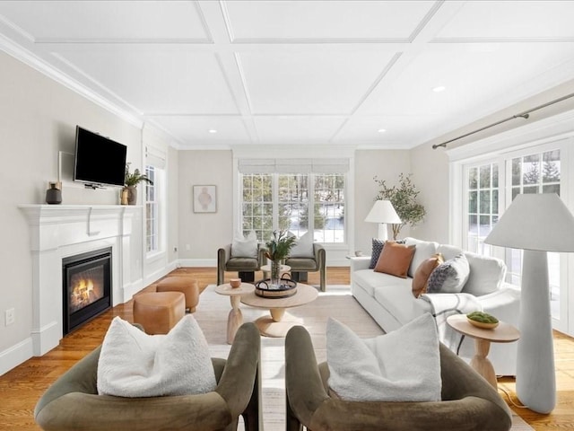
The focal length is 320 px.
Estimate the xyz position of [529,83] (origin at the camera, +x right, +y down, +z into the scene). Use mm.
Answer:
(2461, -1342, 3242)

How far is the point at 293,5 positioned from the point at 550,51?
221 cm

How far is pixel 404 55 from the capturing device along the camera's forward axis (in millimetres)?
2668

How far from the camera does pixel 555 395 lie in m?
1.97

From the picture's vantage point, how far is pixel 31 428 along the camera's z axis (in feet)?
6.03

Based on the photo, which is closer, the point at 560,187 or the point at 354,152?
the point at 560,187

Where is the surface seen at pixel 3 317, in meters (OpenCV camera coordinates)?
(-2.17, 0.78, 2.44)

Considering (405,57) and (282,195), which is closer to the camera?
(405,57)

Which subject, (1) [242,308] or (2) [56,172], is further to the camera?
(1) [242,308]

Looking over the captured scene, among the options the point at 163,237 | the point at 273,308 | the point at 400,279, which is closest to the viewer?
the point at 273,308

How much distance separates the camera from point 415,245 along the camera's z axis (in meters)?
3.85

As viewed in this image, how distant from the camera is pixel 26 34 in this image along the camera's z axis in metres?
2.35

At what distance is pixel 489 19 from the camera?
7.09 feet

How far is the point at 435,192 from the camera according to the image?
5.39 metres

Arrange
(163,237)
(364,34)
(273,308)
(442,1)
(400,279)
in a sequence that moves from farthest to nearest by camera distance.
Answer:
(163,237)
(400,279)
(273,308)
(364,34)
(442,1)

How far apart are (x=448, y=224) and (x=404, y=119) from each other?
5.71ft

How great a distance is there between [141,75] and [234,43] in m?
1.18

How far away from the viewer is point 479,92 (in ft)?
11.6

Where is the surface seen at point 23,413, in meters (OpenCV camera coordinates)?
(-1.63, 1.22, 1.98)

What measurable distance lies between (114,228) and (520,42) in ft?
14.7

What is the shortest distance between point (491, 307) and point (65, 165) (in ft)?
12.8

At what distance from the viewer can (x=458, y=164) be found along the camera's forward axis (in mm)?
4754

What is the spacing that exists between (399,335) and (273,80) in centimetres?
276
